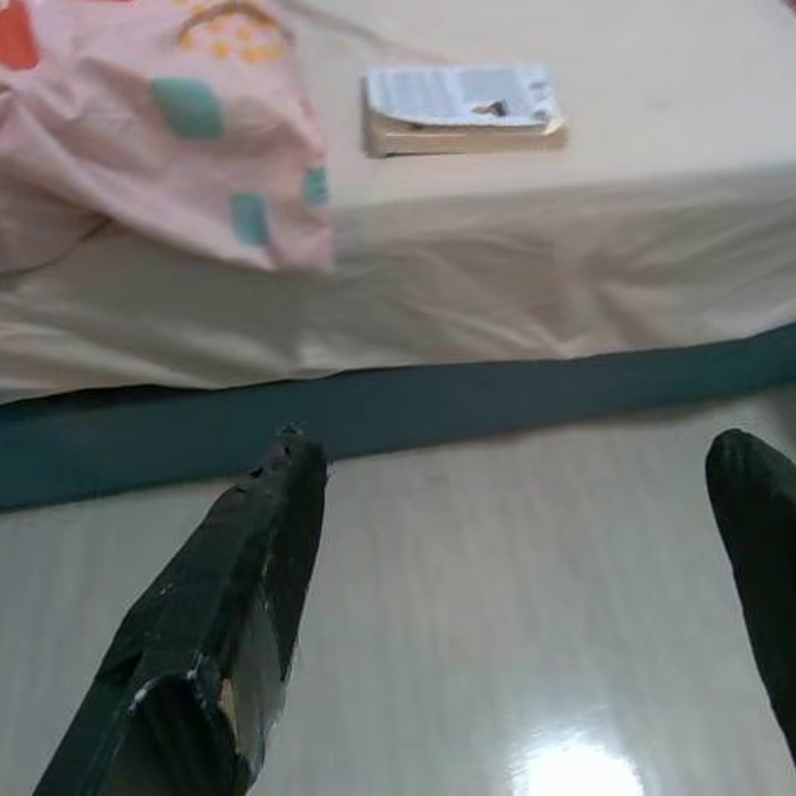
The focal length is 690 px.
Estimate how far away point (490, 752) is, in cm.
72.8
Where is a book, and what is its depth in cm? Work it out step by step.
Pixel: (423, 108)
Opposite edges: (365, 112), (557, 106)
Size in pixels = sqrt((557 - 365)^2 + (112 - 106)^2) = 192 px
Real size ≈ 19.4 cm
Depth = focal length * real size / size in pixels = 690 * 19.4 / 192 = 69.7 cm
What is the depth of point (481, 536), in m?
0.888
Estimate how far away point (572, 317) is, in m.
0.772
